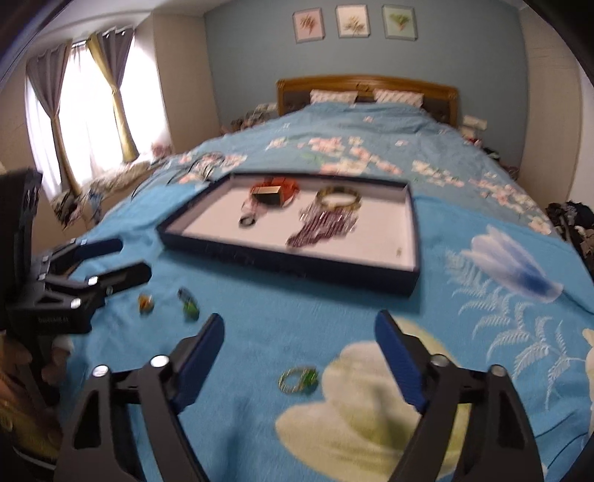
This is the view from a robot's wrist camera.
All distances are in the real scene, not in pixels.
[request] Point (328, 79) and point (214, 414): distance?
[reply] 2415 mm
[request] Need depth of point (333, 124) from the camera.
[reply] 1103 mm
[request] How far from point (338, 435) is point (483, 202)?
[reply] 643 mm
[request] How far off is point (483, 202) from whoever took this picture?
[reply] 453 mm
